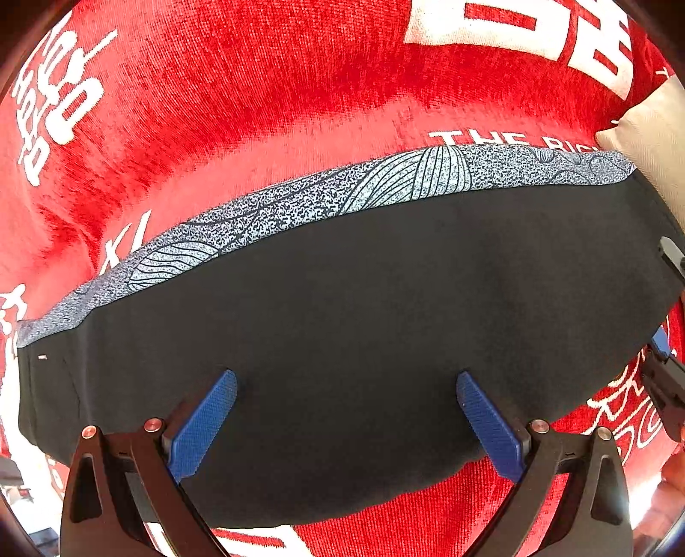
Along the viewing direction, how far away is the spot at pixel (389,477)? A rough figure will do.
Maybe 91 mm.

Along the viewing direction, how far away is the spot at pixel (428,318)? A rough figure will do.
Maybe 113 mm.

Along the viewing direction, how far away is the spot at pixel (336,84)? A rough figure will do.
Maybe 148 mm.

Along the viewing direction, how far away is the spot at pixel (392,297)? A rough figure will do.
Maybe 119 mm.

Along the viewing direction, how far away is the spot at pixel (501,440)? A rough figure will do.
Maybe 64 mm.

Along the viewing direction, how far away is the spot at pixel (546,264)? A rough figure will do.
Maybe 112 mm.

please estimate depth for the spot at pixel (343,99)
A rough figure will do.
Roughly 162 mm.

